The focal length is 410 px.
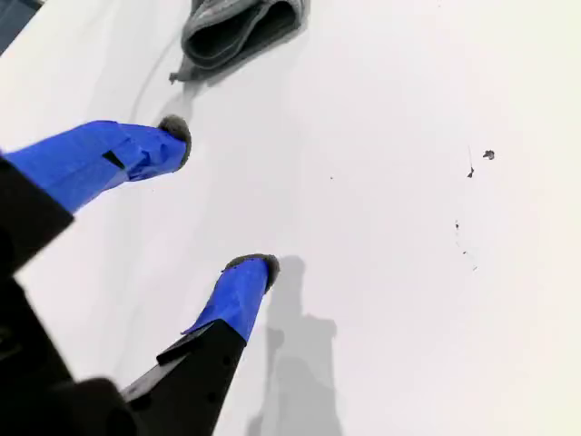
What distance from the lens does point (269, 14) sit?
220mm

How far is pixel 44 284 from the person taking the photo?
263 millimetres

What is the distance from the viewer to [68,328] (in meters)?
0.241

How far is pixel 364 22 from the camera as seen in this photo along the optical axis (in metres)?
0.191

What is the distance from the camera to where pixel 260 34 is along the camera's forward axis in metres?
0.220

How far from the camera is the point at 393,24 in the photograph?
183 mm
